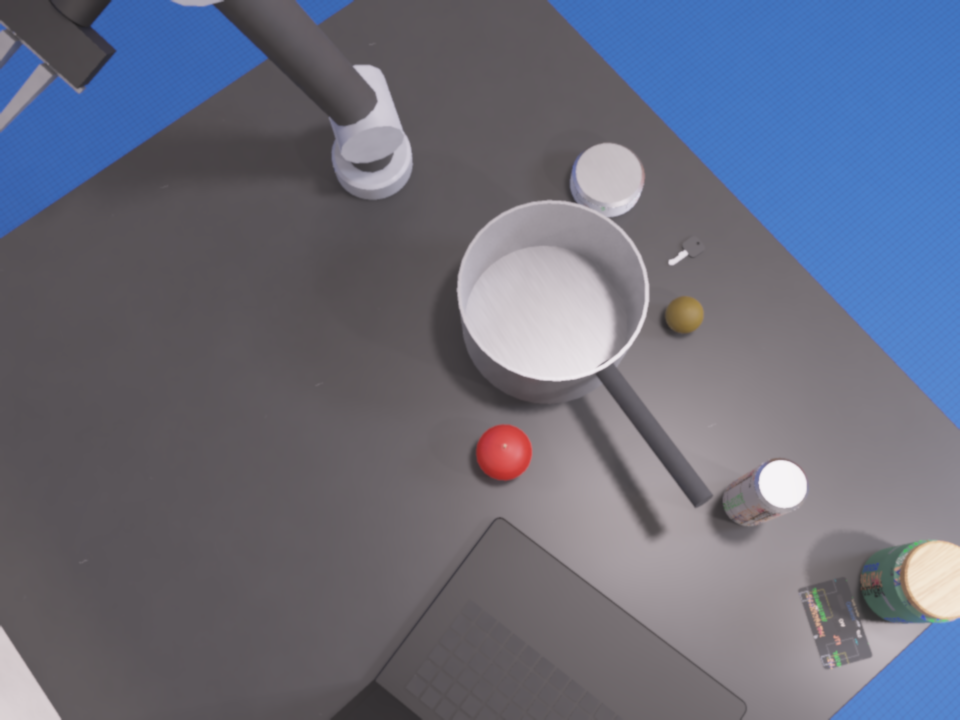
Between the can at (x=607, y=178) and the jar at (x=914, y=582), the one lying at greater depth is the can.
Along the depth axis, the point at (x=178, y=43) lies beyond the point at (x=946, y=561) by 135 cm.
The card at (x=835, y=623) is at a depth of 103 cm.
The segment joining the card at (x=835, y=623) and the can at (x=607, y=178) has a length of 55 cm.
